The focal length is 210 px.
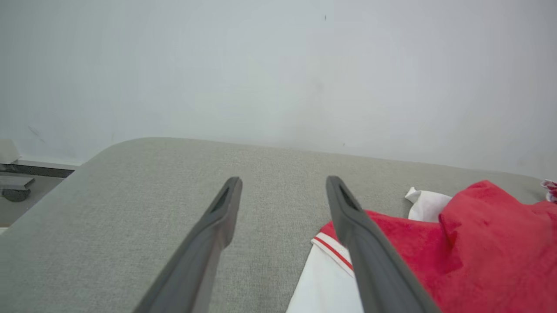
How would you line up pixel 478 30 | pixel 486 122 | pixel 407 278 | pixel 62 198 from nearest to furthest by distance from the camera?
pixel 407 278
pixel 62 198
pixel 478 30
pixel 486 122

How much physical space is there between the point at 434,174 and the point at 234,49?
1.745 feet

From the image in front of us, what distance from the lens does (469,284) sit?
0.17 metres

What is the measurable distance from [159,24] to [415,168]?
2.184 ft

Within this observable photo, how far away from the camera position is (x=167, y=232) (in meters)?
0.22

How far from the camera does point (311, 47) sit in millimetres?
548

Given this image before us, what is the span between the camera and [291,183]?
1.011 ft

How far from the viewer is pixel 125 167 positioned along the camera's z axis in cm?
31.6

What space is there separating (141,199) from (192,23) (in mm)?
451

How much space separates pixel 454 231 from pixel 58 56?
890 mm

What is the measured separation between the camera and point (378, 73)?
586mm

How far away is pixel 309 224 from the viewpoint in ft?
0.81

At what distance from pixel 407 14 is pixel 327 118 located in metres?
0.33

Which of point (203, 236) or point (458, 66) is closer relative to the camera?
point (203, 236)

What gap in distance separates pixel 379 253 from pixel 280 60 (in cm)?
56.8

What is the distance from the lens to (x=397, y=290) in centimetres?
5.2

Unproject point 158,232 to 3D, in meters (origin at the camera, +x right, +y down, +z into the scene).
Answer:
(-0.124, 0.088, 0.221)

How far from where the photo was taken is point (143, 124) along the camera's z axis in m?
0.65

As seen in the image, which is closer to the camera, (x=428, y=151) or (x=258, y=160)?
(x=258, y=160)

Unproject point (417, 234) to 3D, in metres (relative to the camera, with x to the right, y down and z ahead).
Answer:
(0.145, 0.087, 0.214)

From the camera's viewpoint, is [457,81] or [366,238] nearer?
[366,238]

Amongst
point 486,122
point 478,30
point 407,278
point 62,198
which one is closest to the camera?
point 407,278

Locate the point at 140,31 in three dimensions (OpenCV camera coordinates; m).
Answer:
(-0.339, -0.295, 0.519)
